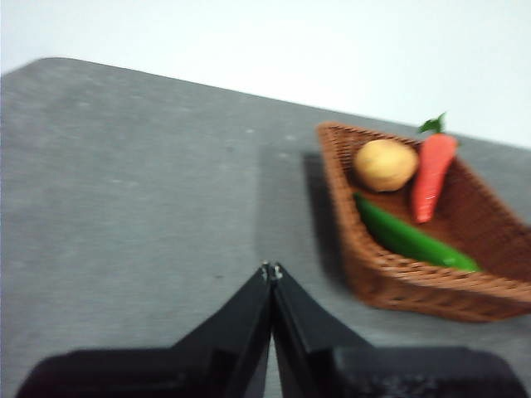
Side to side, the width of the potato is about 0.07 meters.
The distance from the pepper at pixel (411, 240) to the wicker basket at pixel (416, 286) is 0.08 meters.
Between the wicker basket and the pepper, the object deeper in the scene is the pepper.
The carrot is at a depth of 0.45 meters.
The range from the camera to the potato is 0.44 meters.
